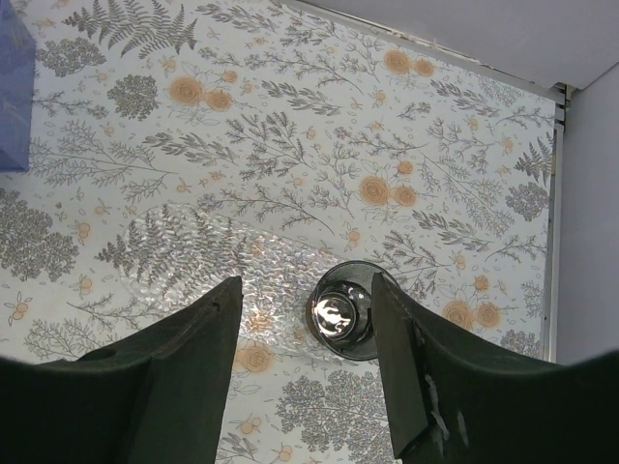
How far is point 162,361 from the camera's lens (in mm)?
71

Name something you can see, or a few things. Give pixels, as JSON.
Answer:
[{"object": "small jar", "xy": [343, 314]}]

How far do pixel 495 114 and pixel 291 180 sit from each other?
1.045 ft

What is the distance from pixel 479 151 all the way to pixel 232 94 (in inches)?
13.29

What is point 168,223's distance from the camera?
1.371 feet

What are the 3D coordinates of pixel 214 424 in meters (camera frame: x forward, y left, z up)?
(0.108, 0.027, -0.054)

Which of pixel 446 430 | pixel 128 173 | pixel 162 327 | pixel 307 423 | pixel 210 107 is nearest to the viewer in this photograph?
pixel 446 430

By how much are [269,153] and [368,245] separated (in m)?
0.164

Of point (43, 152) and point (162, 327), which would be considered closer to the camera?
point (162, 327)

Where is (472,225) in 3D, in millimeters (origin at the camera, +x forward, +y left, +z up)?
(486, -209, 13)

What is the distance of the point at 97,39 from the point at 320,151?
12.04 inches

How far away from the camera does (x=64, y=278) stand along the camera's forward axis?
1.263 ft

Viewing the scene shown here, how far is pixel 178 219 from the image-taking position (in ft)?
1.380

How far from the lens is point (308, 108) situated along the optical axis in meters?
0.487

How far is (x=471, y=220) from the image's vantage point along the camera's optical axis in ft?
1.602

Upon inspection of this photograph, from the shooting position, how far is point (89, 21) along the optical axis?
464 mm

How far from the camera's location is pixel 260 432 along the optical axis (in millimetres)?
381

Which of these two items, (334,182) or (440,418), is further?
(334,182)
